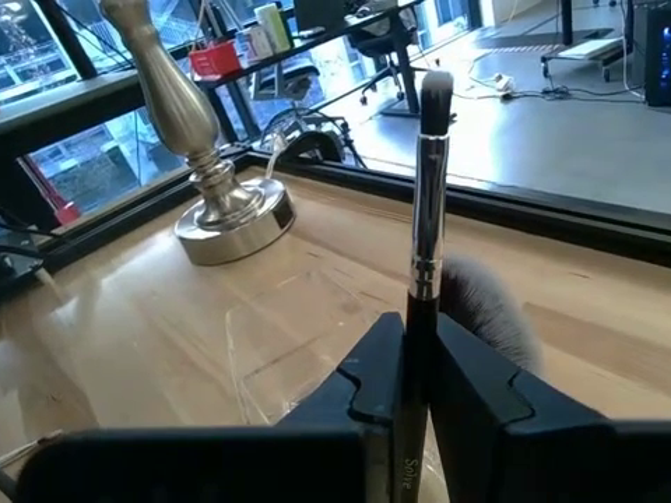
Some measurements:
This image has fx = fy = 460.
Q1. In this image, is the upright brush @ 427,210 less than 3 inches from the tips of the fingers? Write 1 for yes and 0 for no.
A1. 1

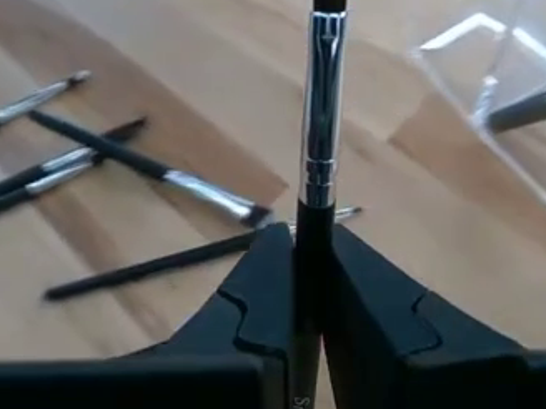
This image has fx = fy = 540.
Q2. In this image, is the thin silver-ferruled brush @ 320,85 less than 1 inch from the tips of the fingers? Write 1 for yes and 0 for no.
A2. 0

